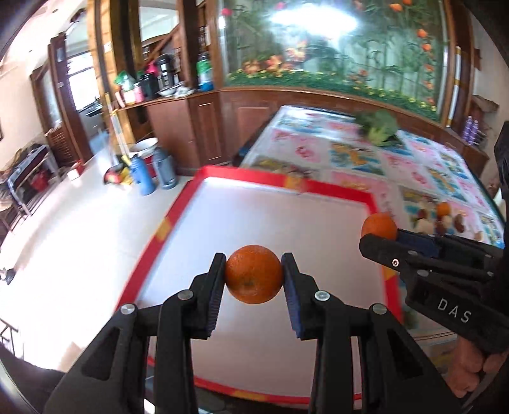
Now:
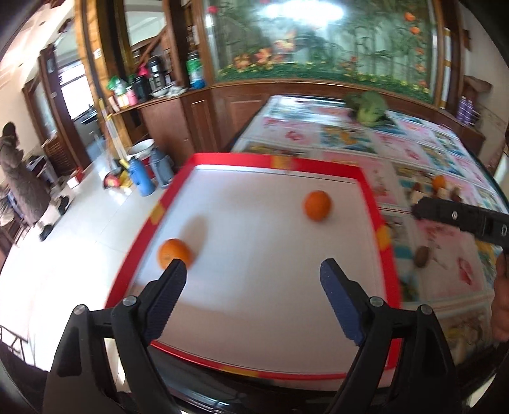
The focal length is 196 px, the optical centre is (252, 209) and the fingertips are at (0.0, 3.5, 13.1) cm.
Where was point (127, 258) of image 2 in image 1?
[135, 270]
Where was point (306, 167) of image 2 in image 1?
[317, 188]
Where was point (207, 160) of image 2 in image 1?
[217, 173]
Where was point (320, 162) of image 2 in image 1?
[332, 185]
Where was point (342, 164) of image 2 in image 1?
[352, 188]
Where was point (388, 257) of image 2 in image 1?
[393, 287]
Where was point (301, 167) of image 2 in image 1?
[312, 189]
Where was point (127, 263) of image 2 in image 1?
[135, 274]
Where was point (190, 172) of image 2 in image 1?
[199, 185]
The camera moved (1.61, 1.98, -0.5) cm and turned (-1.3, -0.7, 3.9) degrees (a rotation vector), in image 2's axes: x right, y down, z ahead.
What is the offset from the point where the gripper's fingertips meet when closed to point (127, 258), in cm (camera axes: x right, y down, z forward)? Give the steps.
In image 1: (135, 270)
Lens distortion: too large to triangulate
Depth ~ 16.8 cm
Right of the camera ~ -12.9 cm
Down from the camera ~ 5.0 cm
Offset = (right, down, depth) - fingertips = (-12.9, 5.0, 16.8) - (0.0, 3.5, 13.1) = (-12.9, 1.5, 3.7) cm
Between the fingers? no
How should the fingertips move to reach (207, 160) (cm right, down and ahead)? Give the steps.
In image 1: (217, 173)
Lens distortion: too large to triangulate
Depth ~ 30.2 cm
Right of the camera ~ -7.2 cm
Down from the camera ~ -8.0 cm
Offset = (right, down, depth) - fingertips = (-7.2, -8.0, 30.2) - (0.0, 3.5, 13.1) = (-7.2, -11.5, 17.1) cm
Between the fingers? no
